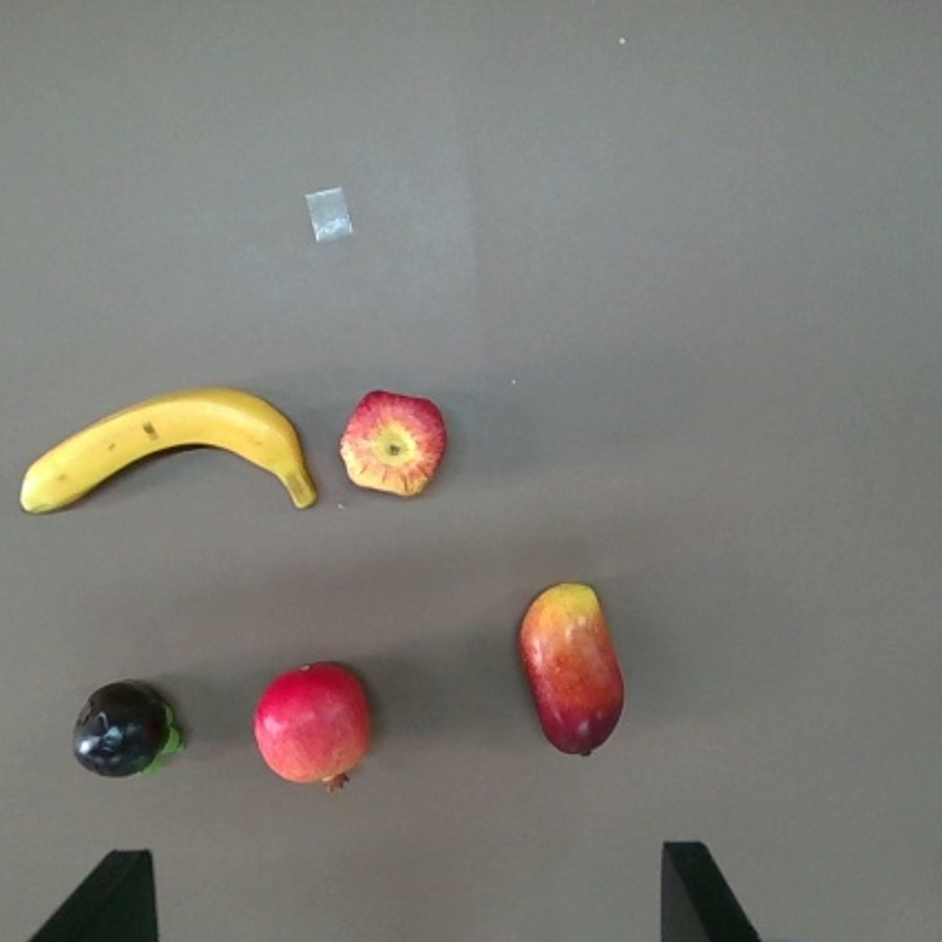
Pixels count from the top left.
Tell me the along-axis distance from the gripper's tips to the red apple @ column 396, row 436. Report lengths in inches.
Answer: 14.5 in
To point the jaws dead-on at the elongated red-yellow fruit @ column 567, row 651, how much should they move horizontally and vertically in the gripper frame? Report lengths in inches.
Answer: 3.0 in to the right; 1.9 in down
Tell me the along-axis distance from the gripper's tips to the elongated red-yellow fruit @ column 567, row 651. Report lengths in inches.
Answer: 16.0 in
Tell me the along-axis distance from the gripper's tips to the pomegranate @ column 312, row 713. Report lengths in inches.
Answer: 15.4 in
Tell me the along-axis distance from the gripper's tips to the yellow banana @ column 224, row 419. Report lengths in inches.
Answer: 15.2 in
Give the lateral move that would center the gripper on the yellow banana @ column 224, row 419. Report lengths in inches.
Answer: 5.7 in to the left
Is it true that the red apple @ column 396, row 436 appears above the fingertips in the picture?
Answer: yes
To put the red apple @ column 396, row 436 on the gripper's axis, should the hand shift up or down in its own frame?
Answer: up
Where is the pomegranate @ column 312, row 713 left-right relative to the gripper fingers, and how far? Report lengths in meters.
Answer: 0.093 m to the left
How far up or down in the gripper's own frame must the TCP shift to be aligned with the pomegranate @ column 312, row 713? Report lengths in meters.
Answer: 0.085 m down
